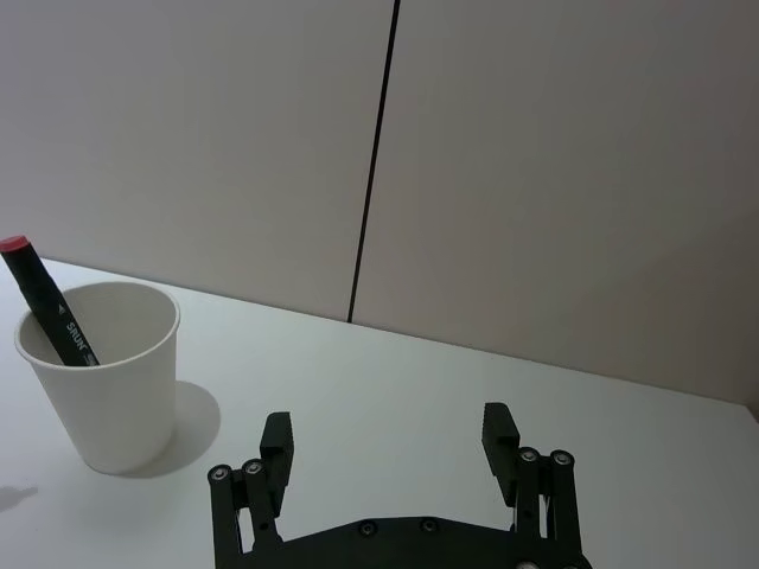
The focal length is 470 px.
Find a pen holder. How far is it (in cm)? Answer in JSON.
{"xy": [114, 406], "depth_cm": 27.8}
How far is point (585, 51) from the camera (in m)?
0.334
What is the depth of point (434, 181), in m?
0.406
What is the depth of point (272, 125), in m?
0.400
